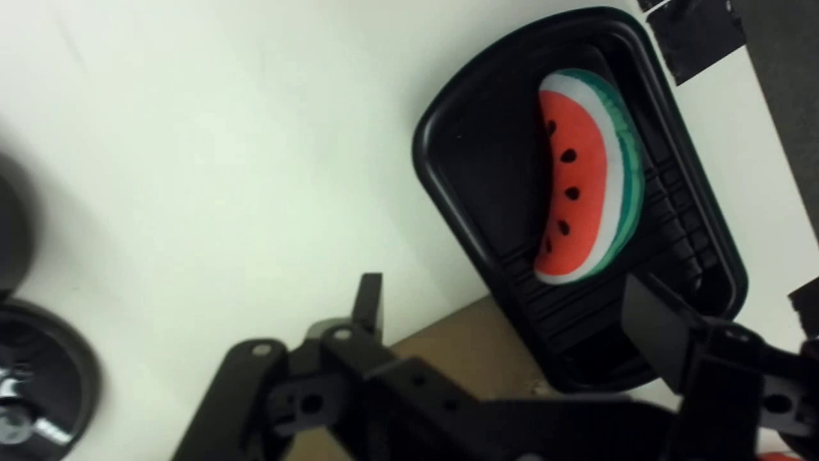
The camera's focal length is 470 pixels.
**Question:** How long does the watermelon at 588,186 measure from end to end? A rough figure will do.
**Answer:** 12 cm.

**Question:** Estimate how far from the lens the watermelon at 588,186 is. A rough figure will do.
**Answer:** 28 cm.

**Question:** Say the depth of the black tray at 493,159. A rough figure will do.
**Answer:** 30 cm.

